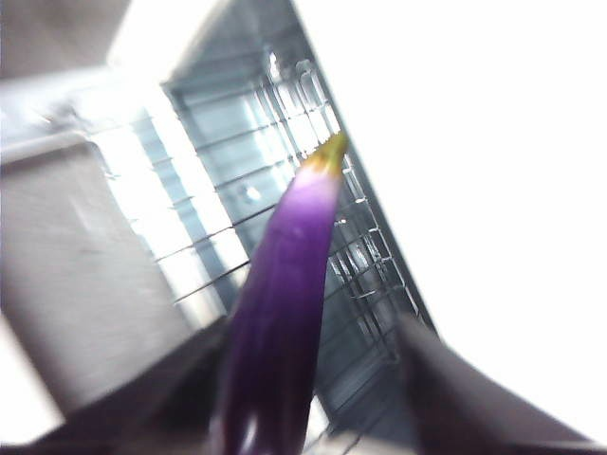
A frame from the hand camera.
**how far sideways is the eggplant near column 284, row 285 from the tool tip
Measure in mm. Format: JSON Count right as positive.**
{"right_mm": -9}

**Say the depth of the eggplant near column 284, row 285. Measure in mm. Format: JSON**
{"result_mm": 128}

